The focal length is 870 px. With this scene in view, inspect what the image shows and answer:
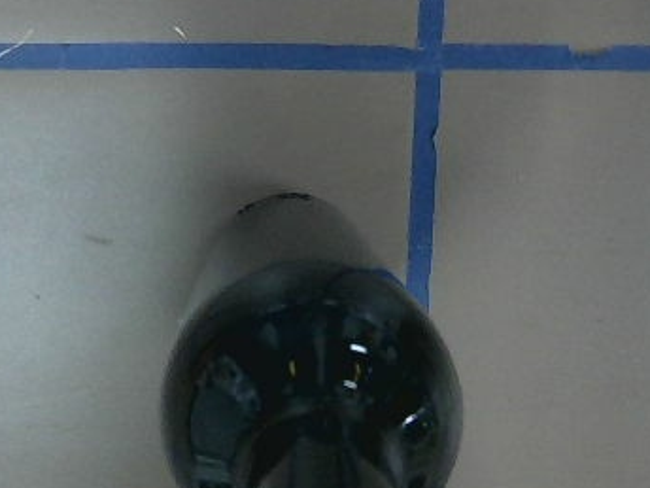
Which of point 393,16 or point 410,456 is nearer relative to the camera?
point 410,456

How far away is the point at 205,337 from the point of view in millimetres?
201

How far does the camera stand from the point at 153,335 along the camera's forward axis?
358 millimetres

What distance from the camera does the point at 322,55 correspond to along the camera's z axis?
341mm

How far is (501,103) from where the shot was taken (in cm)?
35.0

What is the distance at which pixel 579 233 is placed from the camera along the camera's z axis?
1.190 ft

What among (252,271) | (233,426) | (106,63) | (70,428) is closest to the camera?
(233,426)

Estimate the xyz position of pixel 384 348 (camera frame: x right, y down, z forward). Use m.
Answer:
(0.013, 0.023, 0.195)

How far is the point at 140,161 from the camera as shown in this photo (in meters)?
0.344

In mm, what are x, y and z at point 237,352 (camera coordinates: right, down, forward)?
(-20, 24, 195)

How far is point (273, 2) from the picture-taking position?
335 millimetres

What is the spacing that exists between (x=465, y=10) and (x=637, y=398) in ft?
0.580

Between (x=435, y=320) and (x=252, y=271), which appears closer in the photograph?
(x=252, y=271)

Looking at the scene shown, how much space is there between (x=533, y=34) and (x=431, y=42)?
40 millimetres

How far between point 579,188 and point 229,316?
0.671 ft

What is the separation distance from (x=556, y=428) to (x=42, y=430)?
0.217 m

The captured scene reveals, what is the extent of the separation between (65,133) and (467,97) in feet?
0.524

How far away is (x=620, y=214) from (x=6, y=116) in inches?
9.80

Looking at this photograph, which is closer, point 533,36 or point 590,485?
point 533,36

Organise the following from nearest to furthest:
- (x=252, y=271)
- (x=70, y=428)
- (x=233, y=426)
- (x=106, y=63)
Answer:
1. (x=233, y=426)
2. (x=252, y=271)
3. (x=106, y=63)
4. (x=70, y=428)

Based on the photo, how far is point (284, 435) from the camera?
17.5 cm

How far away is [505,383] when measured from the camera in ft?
1.225

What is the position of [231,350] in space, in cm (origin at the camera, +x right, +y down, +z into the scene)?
(-2.1, 2.4, 19.5)
